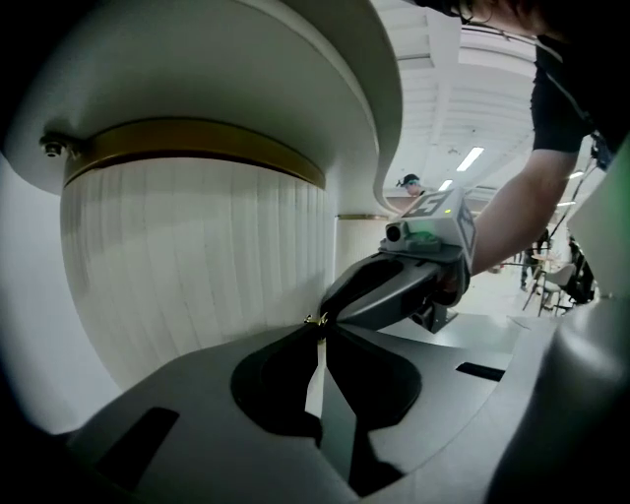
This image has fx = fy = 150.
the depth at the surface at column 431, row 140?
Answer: approximately 208.3 centimeters
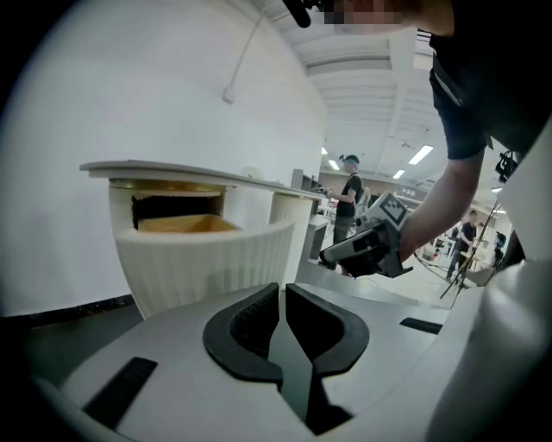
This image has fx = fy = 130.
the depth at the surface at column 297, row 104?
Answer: approximately 129.3 centimeters
